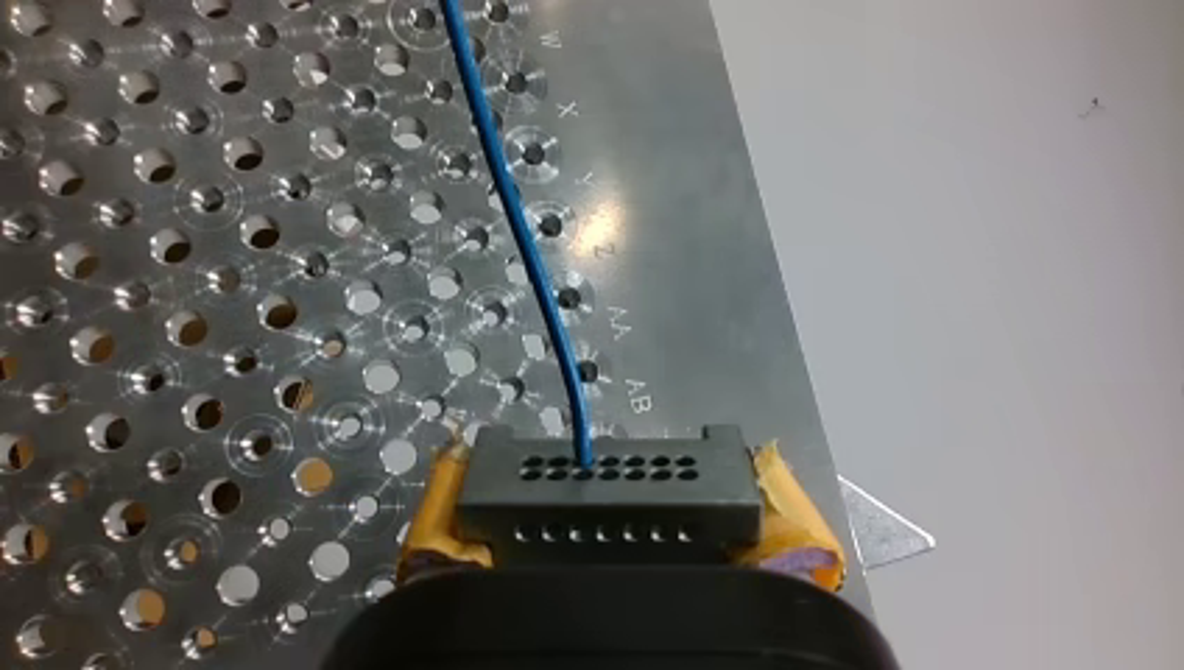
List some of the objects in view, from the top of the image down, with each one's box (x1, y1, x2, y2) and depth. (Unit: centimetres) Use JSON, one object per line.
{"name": "perforated metal plate", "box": [0, 0, 846, 667], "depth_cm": 20.2}
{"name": "triangular metal piece", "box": [838, 477, 935, 570], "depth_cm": 24.4}

